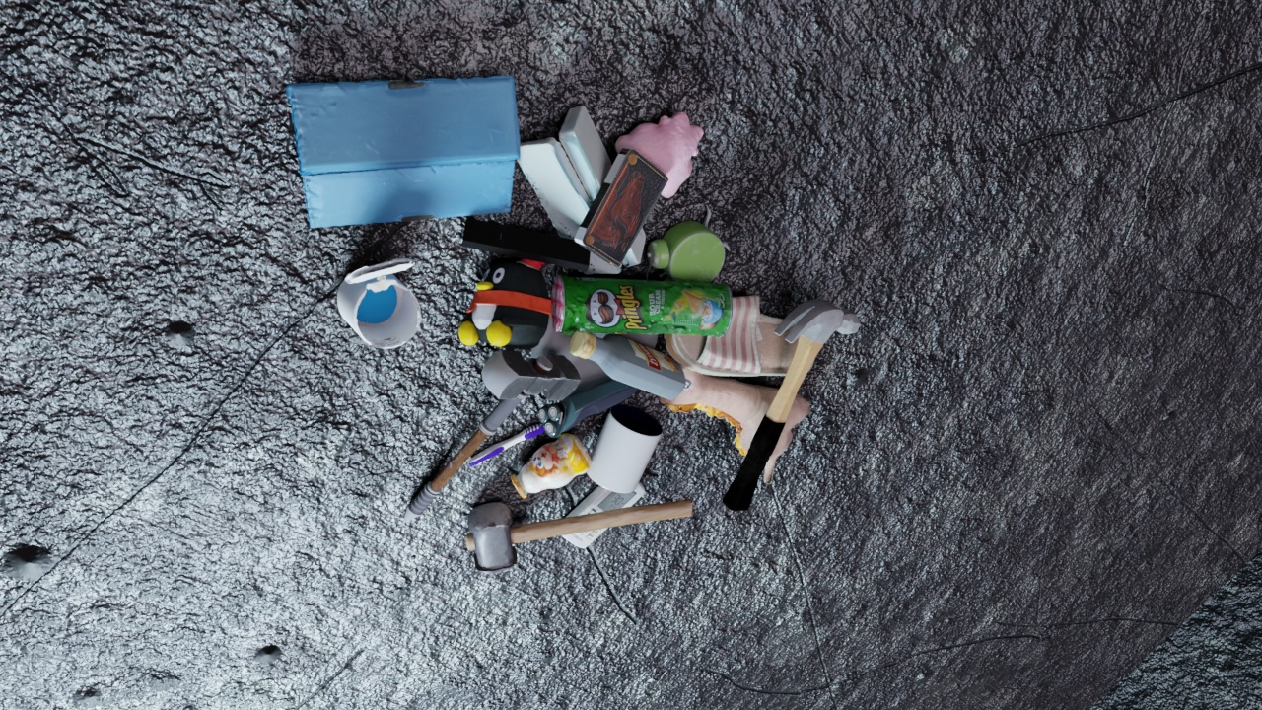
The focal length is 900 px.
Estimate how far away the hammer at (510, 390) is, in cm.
117.3
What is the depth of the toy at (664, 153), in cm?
108.2
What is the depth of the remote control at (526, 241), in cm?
106.5
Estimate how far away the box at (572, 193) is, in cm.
107.8
